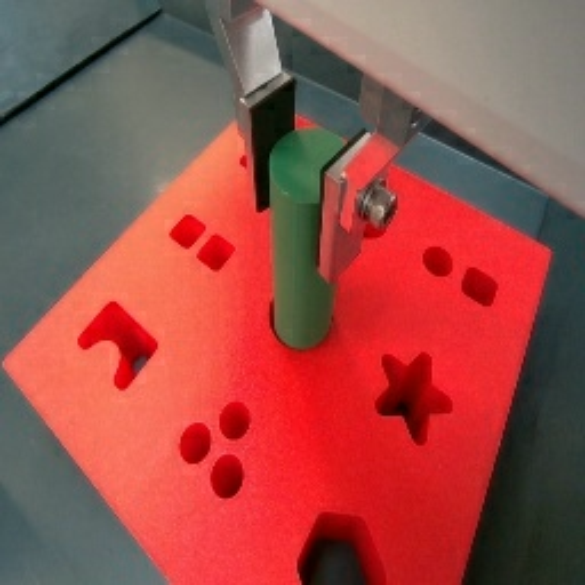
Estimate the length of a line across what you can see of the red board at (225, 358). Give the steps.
Physical size ~ 24.6 cm
Edges: (52, 311), (502, 435)
Size in pixels = sqrt((502 - 52)**2 + (435 - 311)**2) = 467 px
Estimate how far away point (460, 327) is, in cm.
19.4
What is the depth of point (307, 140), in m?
0.144
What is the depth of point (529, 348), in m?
0.222
